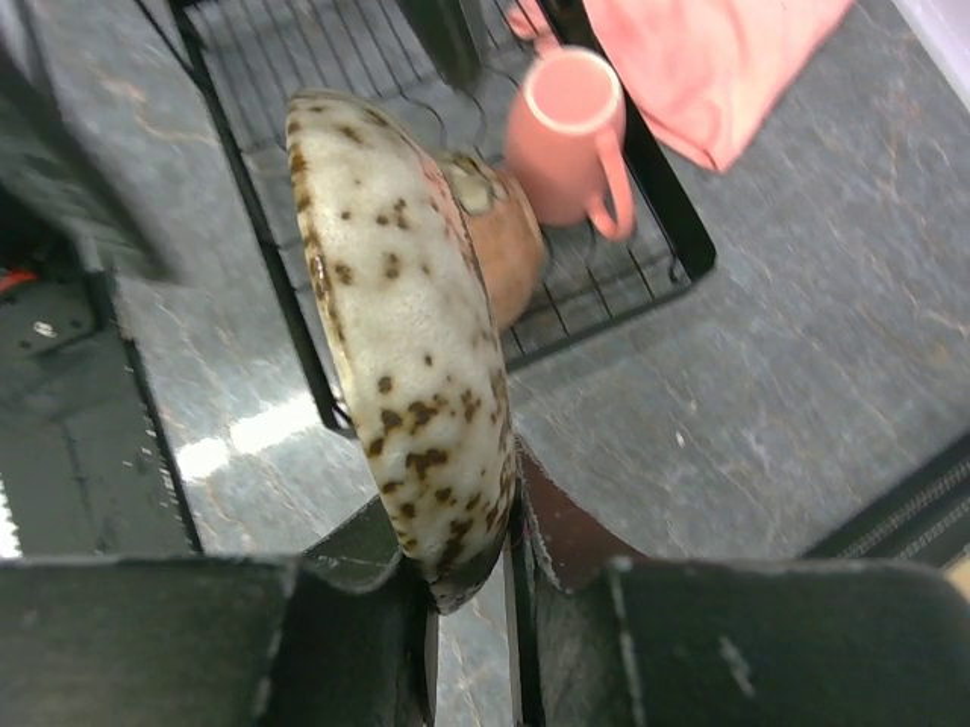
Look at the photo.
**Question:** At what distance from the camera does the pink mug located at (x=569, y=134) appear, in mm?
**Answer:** That's 352mm.

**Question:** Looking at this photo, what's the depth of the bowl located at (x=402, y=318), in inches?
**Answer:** Estimated at 2.6in.

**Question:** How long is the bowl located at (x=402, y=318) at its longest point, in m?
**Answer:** That's around 0.074m.

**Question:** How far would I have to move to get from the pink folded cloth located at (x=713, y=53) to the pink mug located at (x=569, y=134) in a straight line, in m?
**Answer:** Just about 0.218m.

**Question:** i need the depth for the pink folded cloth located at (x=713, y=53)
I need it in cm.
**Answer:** Close to 47.7cm.

